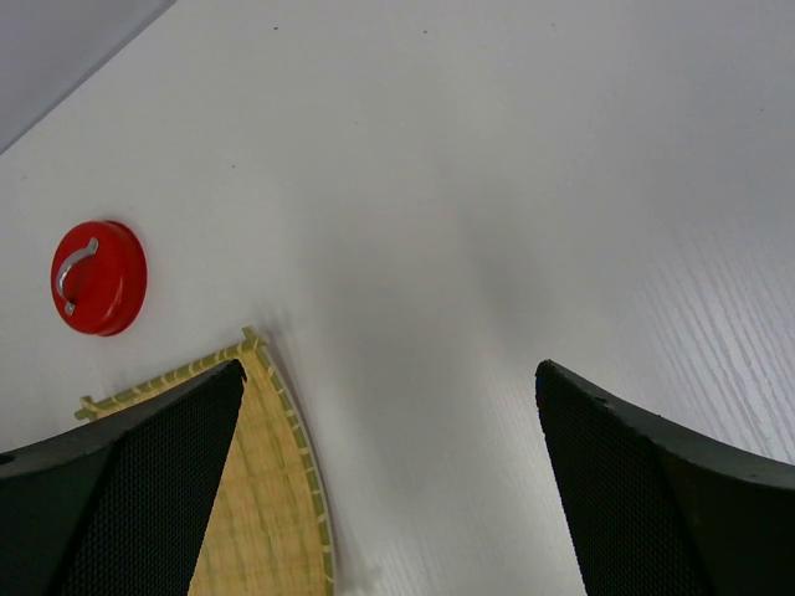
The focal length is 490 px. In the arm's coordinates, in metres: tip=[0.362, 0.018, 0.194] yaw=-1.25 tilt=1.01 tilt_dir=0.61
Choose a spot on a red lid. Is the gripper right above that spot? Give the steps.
Red lid: at (98, 276)
Going straight down, the gripper lands at: (504, 352)
Gap right in the picture: about -0.355 m
Gap up in the picture: about 0.062 m
Picture right, in the arm's axes = (cos(yaw), sin(yaw)) = (cos(-1.25), sin(-1.25)) = (0.315, -0.949)
Picture up, in the arm's axes = (-sin(yaw), cos(yaw)) = (0.949, 0.315)
Move = gap right * picture right + gap up * picture up = -0.355 * (0.315, -0.949) + 0.062 * (0.949, 0.315) = (-0.053, 0.356) m
Target = tip + move = (0.362, 0.018) + (-0.053, 0.356) = (0.309, 0.374) m
Distance to move = sqrt((-0.053)^2 + 0.356^2) = 0.360 m
Lined up (within 0.02 m)? 0.360 >= 0.02, so no
